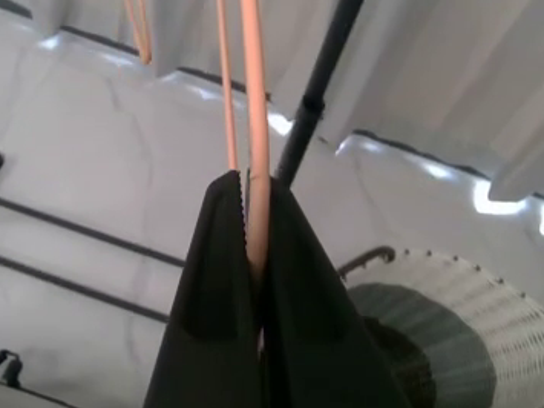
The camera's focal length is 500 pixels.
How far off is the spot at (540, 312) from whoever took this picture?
83 cm
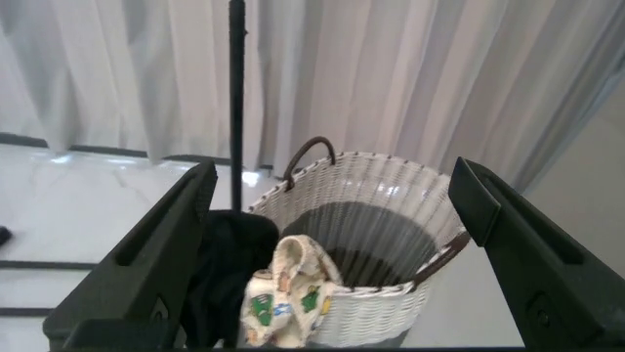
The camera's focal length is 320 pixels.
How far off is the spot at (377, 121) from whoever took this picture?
132 cm
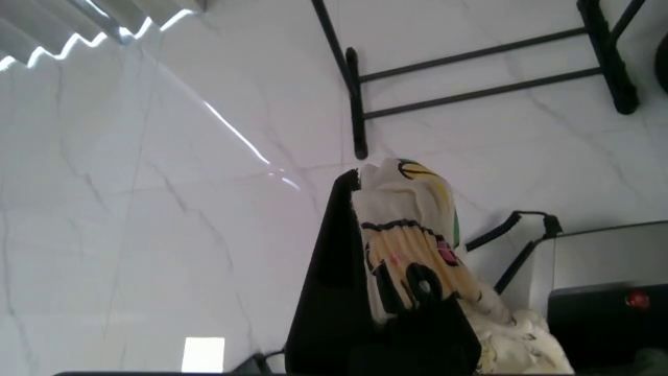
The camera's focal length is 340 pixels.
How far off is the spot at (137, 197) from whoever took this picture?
122 cm
